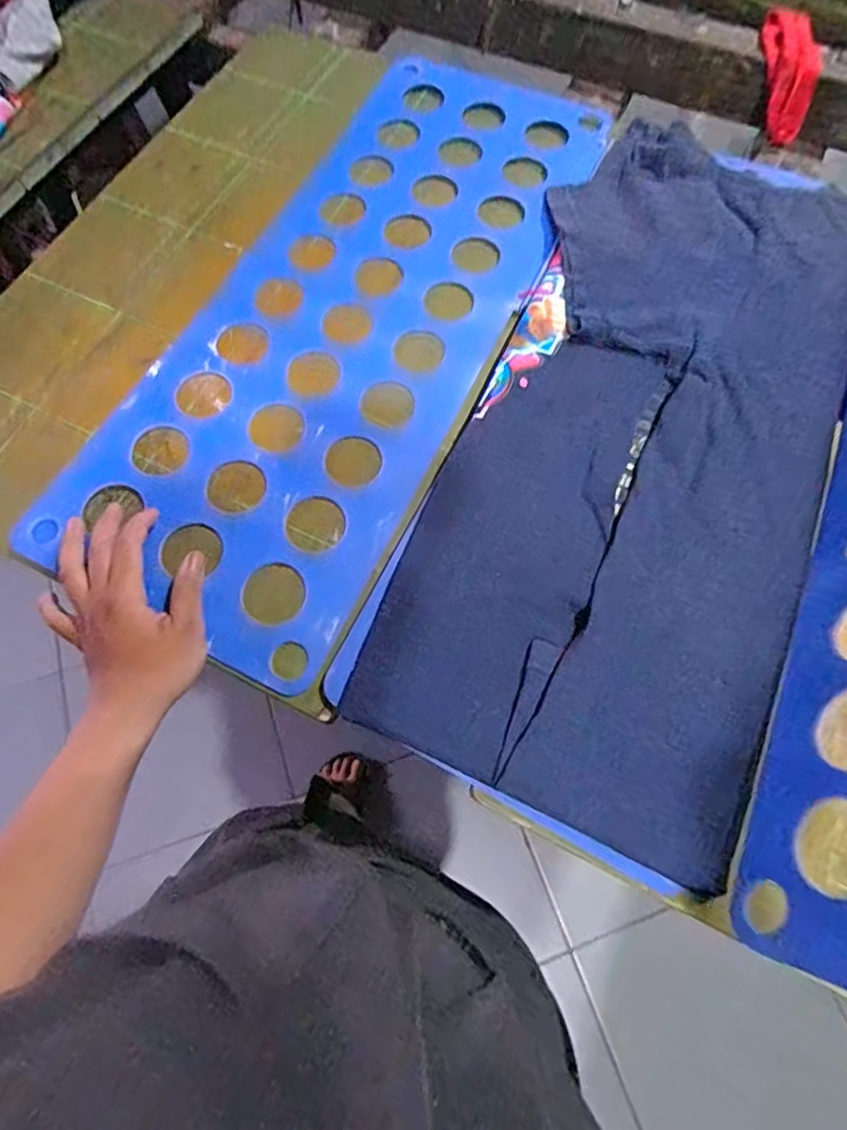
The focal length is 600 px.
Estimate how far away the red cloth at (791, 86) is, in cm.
54.4
